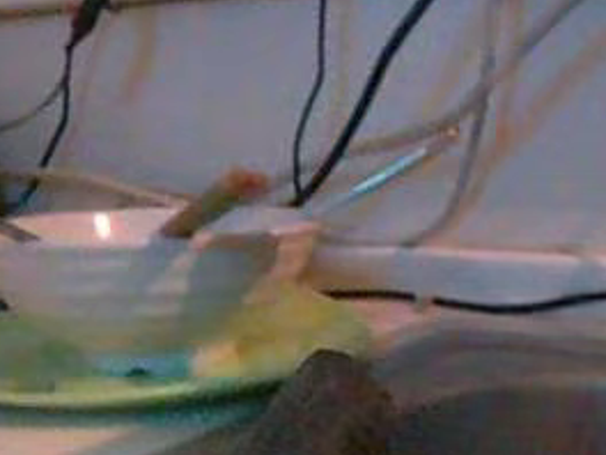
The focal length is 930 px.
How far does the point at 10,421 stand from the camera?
1.213 feet

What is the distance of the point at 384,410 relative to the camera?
93 mm

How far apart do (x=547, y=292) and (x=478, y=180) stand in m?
0.075

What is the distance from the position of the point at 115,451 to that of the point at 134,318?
6.8 centimetres

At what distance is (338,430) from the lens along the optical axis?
0.269 feet

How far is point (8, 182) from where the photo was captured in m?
0.738

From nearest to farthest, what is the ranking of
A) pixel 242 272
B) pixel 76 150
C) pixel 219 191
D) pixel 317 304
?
pixel 219 191 → pixel 242 272 → pixel 317 304 → pixel 76 150

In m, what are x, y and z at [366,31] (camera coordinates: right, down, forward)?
(0.038, -0.113, 0.544)

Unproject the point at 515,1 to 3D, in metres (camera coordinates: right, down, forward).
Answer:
(0.114, -0.121, 0.489)

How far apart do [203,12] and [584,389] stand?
361 mm

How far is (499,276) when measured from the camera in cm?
51.0

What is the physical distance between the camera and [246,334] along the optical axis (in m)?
0.425

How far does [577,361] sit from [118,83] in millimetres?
395

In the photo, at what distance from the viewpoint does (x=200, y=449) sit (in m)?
0.321

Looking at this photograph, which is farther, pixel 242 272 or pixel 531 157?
pixel 531 157

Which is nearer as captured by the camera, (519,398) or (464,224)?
(519,398)

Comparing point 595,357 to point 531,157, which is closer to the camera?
point 595,357

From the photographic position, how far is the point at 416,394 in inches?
14.96

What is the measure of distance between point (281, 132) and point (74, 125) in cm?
18.4

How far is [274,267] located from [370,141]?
0.173 meters

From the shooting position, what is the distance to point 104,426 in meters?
0.357

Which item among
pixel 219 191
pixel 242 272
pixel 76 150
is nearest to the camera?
pixel 219 191

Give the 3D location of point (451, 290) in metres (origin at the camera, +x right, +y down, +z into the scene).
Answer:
(0.086, 0.036, 0.526)
